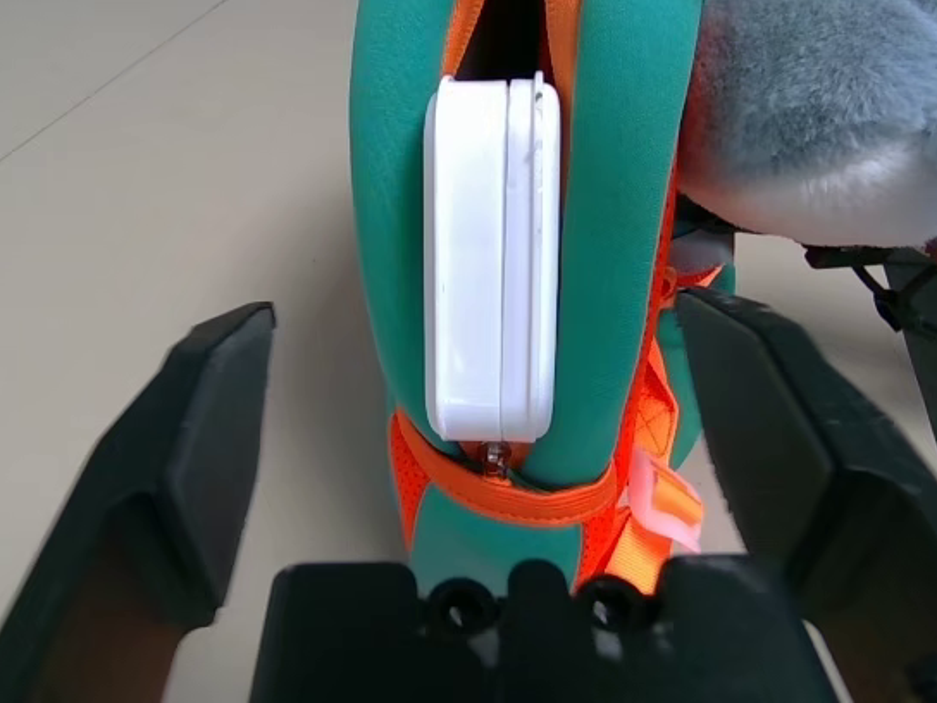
| gripper opening for the pencil case at (495, 247) | 3.0 cm |
| the pencil case at (495, 247) camera distance | 15.1 cm |
